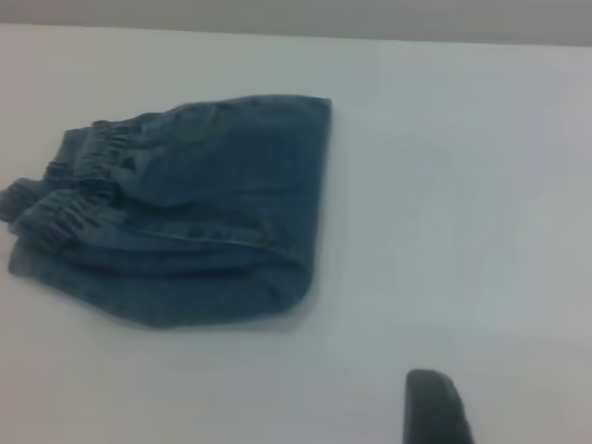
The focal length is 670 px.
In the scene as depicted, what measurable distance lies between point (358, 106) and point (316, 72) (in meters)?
0.073

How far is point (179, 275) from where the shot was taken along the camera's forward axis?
52.6 cm

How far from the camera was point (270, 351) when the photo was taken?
0.491 meters

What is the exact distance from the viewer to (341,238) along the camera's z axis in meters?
0.551

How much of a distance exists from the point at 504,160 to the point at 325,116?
0.540ft

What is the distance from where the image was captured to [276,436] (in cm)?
44.9

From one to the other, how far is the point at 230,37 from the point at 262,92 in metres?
0.111

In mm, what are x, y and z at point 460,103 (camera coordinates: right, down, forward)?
(156, -113, 640)

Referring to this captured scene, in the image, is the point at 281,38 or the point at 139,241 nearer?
the point at 139,241

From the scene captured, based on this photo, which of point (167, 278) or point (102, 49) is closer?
point (167, 278)

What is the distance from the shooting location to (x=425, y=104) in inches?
25.42

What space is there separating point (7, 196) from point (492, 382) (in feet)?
1.287

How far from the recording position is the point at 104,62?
2.493 ft

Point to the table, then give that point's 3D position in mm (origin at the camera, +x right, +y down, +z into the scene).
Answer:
[488, 187], at (162, -29, 567)

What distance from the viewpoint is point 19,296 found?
55.4cm

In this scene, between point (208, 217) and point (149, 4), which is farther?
point (149, 4)

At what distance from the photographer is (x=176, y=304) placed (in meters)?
0.518

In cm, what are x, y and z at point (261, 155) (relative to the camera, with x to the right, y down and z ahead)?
(-2.9, -5.6, 56.3)
